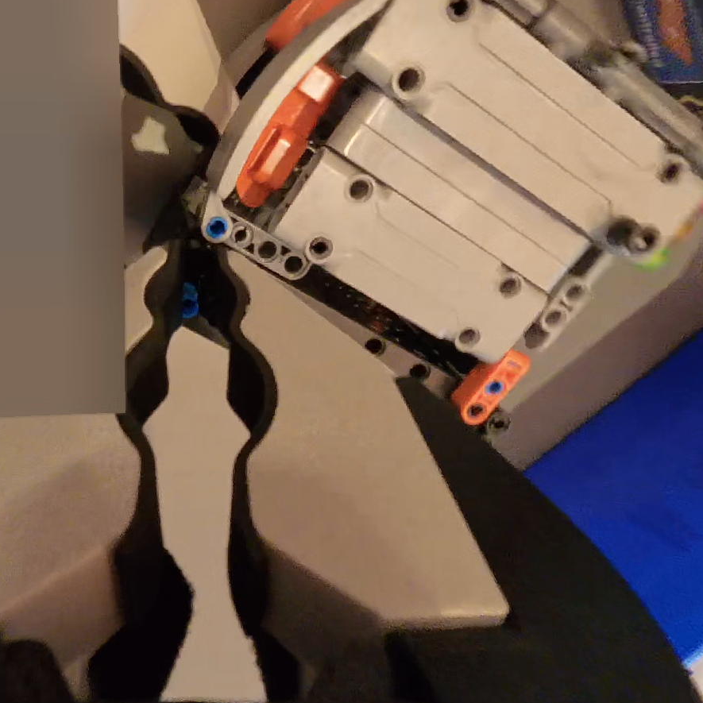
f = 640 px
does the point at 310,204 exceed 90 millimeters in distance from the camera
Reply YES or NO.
YES
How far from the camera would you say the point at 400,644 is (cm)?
~6.6 centimeters
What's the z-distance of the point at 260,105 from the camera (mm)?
~127 millimeters
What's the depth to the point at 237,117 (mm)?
~137 millimeters
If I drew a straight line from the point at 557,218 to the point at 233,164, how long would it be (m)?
~0.081 meters
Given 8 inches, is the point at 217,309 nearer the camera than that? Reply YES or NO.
YES
